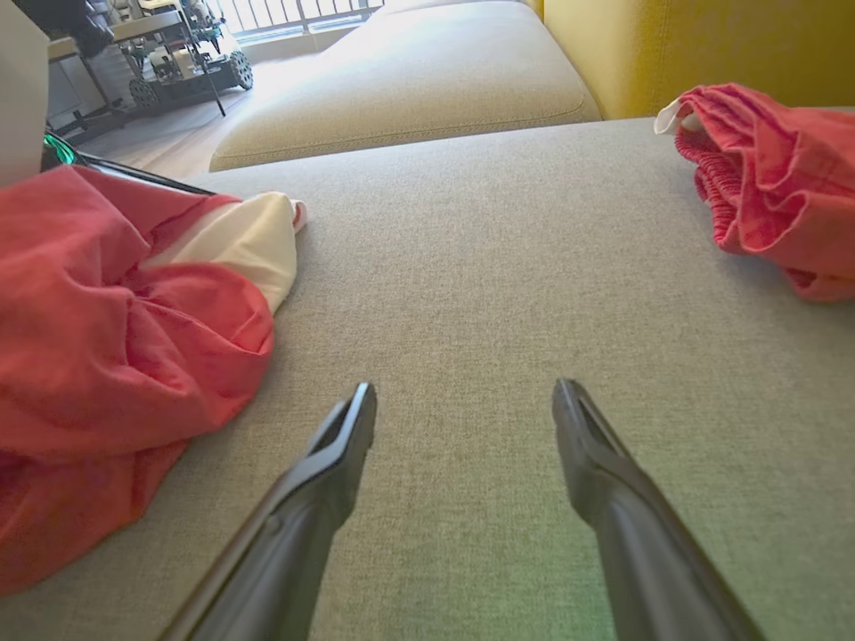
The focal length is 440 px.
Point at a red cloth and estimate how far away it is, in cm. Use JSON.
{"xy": [74, 359], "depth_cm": 12.4}
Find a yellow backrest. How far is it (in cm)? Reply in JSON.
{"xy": [826, 52], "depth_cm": 43.1}
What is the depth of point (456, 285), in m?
0.208
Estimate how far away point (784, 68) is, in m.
0.447
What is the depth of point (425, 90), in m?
0.589
